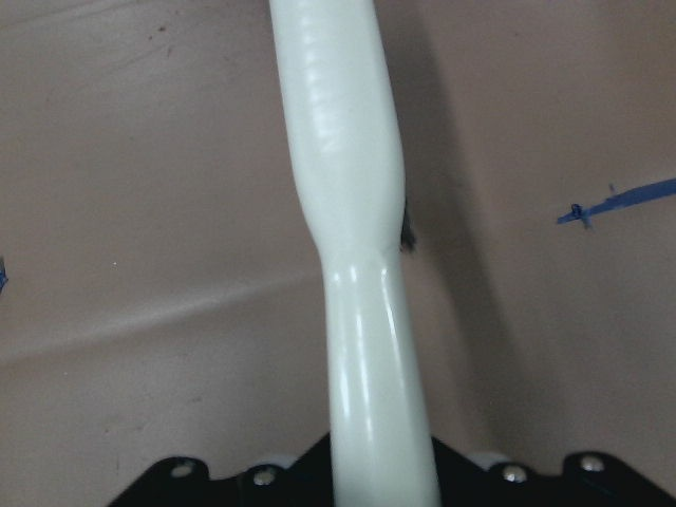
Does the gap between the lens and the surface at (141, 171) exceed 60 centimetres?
No.
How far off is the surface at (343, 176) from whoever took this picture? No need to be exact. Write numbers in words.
Fifteen centimetres.
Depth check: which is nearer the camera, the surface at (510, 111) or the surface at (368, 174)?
The surface at (368, 174).
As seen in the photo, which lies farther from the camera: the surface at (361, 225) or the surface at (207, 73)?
The surface at (207, 73).
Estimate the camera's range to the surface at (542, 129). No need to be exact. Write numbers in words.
Thirty-two centimetres.
